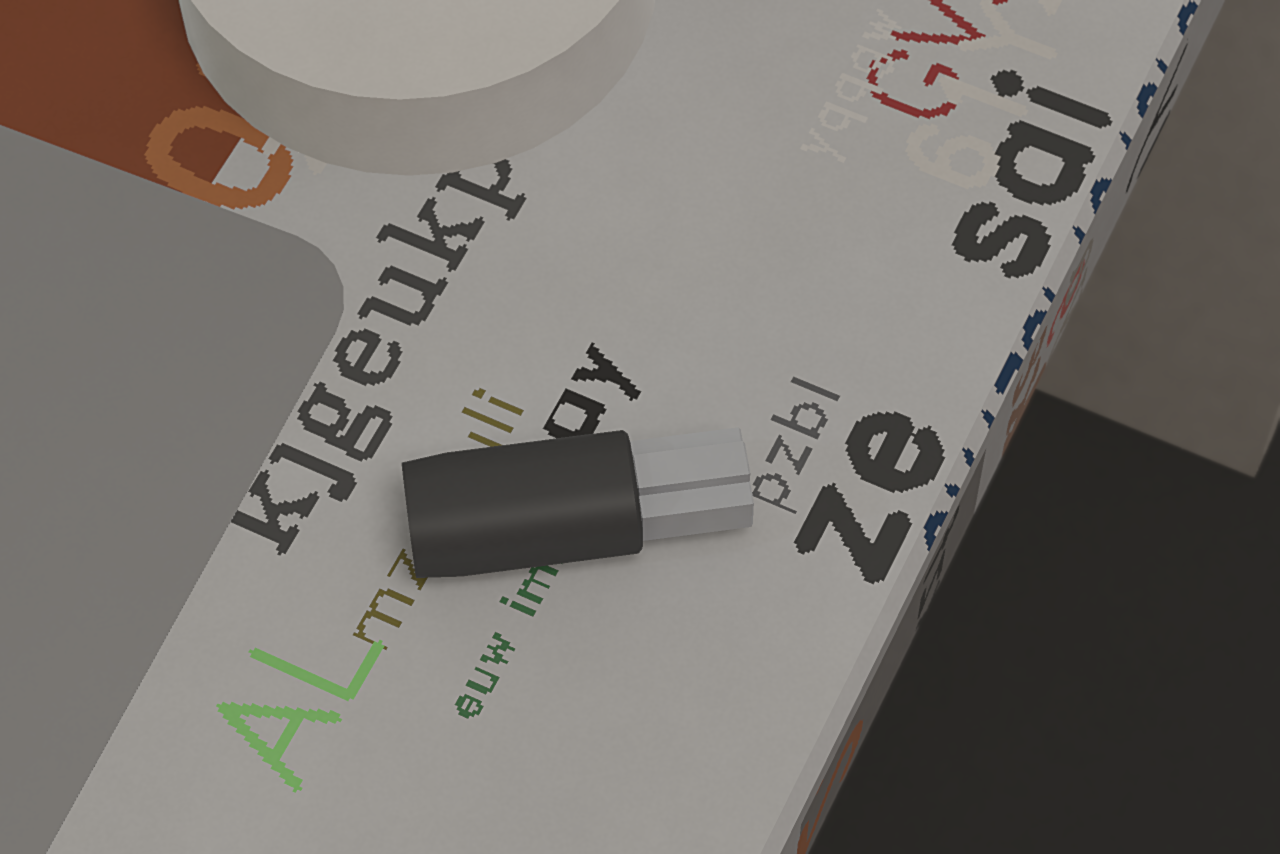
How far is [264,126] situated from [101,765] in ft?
0.325

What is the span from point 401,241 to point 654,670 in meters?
0.075

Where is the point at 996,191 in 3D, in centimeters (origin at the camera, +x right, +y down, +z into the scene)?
(5.1, -3.3, 45.6)

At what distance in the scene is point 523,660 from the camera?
42.1cm

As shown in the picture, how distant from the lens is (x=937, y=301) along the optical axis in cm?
44.7

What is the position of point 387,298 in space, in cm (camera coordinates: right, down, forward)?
(-3.5, -1.8, 44.8)

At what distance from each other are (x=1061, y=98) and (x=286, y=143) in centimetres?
11.2

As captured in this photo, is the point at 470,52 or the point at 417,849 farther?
the point at 470,52

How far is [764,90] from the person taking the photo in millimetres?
465

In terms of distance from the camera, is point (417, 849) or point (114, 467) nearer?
point (417, 849)

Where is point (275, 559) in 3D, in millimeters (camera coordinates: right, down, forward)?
(-49, 18, 428)

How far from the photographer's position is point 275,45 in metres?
0.446

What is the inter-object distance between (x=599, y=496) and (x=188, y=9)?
0.097m

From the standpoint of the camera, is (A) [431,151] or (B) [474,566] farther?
(A) [431,151]

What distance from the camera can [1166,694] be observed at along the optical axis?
1080 millimetres

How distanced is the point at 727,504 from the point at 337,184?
0.080 metres

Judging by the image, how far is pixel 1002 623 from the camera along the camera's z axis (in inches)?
43.05

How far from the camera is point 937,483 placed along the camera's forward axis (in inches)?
17.06

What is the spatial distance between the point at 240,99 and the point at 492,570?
0.276 ft

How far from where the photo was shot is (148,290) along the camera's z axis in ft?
1.472

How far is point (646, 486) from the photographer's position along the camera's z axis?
41.9cm
